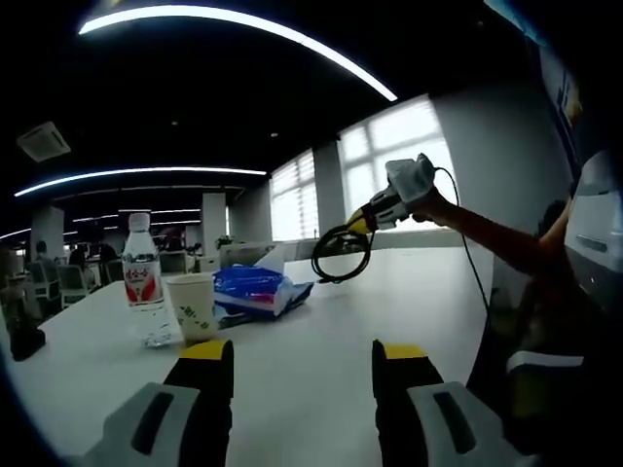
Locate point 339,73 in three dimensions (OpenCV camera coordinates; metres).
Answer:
(0.416, -2.358, 2.084)

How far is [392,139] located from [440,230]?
4.790 feet

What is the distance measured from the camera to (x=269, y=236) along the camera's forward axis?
504.9 cm

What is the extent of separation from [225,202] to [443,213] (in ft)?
19.014

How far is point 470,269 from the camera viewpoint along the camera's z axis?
1.649ft

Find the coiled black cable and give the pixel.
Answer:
[340,256]

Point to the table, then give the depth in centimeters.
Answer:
[389,302], 36.5 centimeters

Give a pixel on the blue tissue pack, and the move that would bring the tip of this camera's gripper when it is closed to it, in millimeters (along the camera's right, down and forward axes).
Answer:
(255, 287), offset (-86, 21, 207)

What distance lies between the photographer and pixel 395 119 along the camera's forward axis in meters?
2.427

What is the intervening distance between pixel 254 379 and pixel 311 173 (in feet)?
13.441

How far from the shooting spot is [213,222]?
5130 millimetres

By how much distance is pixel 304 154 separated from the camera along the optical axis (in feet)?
13.495

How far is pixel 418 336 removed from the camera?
0.696 feet

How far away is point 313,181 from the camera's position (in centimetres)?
390.0

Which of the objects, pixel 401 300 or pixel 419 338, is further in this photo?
pixel 401 300

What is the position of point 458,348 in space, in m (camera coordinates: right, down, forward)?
(0.161, 0.112, 0.158)

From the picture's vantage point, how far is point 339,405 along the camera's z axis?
12.2 cm

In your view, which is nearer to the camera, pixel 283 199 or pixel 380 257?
pixel 380 257

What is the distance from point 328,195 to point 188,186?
3.556 meters

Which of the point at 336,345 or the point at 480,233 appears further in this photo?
the point at 480,233
